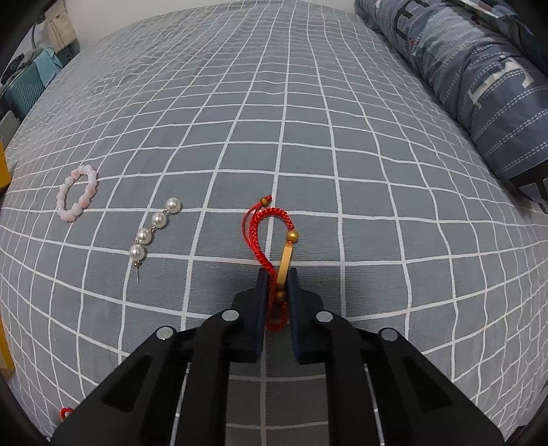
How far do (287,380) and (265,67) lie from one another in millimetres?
395

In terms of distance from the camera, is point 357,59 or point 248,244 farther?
point 357,59

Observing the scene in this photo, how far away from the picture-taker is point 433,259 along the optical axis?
0.134 metres

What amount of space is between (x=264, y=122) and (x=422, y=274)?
201 millimetres

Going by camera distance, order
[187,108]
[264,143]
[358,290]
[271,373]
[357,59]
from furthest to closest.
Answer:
1. [357,59]
2. [187,108]
3. [264,143]
4. [358,290]
5. [271,373]

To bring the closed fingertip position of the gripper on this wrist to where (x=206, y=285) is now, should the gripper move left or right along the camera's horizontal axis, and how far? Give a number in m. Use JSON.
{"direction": "left", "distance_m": 0.047}

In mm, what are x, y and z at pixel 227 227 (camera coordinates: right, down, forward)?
(-36, 3, 142)

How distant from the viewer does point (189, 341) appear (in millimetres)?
66

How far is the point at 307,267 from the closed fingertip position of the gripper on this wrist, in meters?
0.019

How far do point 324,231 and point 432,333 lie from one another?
0.384 feet

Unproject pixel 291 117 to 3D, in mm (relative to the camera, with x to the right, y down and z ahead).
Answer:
(13, -114, 208)

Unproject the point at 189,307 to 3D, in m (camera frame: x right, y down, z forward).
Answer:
(-0.056, 0.052, 0.115)

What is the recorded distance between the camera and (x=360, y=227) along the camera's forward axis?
147mm

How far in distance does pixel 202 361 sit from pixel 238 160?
15.4 centimetres

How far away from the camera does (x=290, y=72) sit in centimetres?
27.1

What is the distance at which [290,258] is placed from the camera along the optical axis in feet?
0.434

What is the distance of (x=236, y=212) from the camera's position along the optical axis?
148 mm

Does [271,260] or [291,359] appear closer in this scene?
[291,359]

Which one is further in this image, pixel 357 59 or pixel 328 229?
pixel 357 59

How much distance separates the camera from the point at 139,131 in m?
0.191

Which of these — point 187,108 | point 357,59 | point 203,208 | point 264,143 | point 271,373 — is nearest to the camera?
point 271,373

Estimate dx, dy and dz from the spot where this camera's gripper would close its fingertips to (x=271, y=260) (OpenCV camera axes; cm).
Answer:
(-0.6, -1.3, 0.3)

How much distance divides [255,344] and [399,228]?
0.137 m

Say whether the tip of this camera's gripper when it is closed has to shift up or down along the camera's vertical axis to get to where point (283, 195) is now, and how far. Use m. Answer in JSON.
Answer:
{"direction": "up", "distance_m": 0.058}

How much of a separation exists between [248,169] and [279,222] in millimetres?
54

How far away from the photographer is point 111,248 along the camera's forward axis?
12.6 centimetres

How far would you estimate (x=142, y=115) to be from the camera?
20.8 cm
